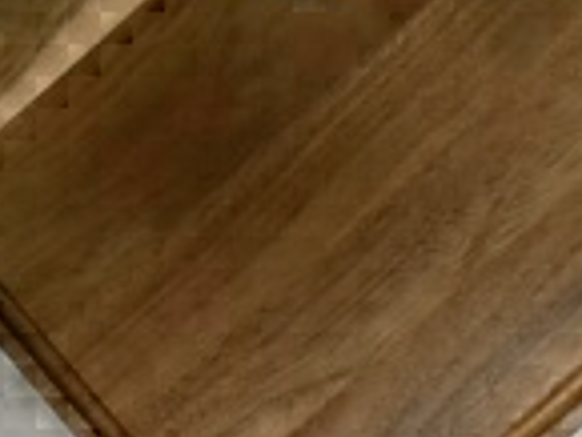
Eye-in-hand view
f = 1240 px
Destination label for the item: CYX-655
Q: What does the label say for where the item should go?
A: The label says the item should go to CYX-655.
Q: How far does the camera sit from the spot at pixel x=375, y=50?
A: 18.1 inches.
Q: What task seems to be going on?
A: No clear task can be seen, as the view mostly shows a bare wood-grain surface.
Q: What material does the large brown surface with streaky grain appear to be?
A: Wood, or a wood-look finish
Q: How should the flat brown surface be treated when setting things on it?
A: Set things down gently to avoid scratches
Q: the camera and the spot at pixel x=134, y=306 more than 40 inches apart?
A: No.
